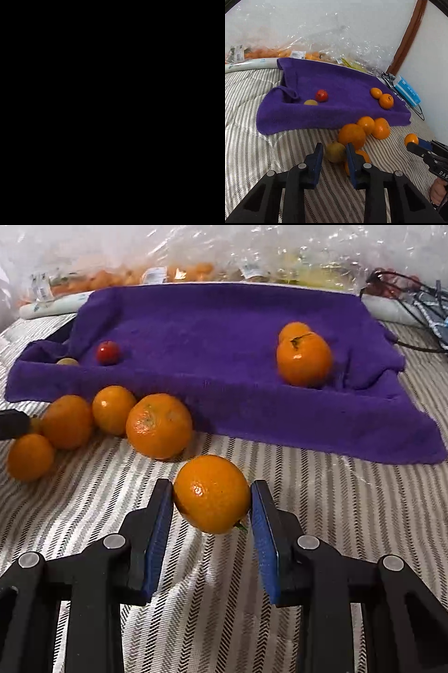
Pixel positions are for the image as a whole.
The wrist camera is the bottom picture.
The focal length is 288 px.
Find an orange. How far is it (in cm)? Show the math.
Location: (212, 494)
Edge pixels: (183, 465), (239, 521)
Size in the image = sqrt((239 - 183)^2 + (521 - 465)^2) = 79 px
Real size: about 3.1 cm
Distance from the camera = focal length * real size / size in the image = 288 * 3.1 / 79 = 11.3 cm
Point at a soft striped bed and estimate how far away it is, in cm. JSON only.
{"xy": [415, 540], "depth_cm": 11.8}
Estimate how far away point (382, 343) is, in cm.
19.4
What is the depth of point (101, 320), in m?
0.326
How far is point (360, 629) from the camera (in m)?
0.086
